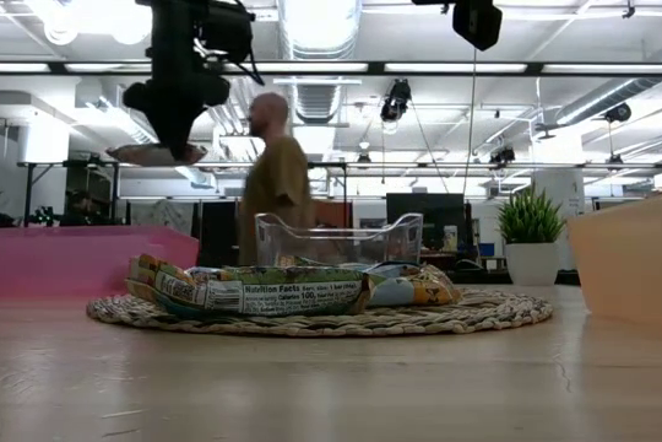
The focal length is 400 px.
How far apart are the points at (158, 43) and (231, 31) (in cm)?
9.9
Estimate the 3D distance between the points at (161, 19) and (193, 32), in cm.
4.2
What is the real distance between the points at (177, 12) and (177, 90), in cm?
11.2
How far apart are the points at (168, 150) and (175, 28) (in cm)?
15.7
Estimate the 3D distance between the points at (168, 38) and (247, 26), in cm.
11.1
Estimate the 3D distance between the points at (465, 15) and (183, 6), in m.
0.36
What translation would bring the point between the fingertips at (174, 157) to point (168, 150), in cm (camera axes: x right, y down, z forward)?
-0.8, -1.0, -0.1
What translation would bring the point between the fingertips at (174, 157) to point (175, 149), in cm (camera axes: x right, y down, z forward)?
0.6, -1.0, -1.3
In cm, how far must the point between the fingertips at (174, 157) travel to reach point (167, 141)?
2.4
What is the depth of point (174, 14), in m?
0.52
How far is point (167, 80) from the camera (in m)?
0.52
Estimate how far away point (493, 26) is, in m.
0.44
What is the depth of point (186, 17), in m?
0.53
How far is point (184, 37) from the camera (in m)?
0.53
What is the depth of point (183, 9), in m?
0.52
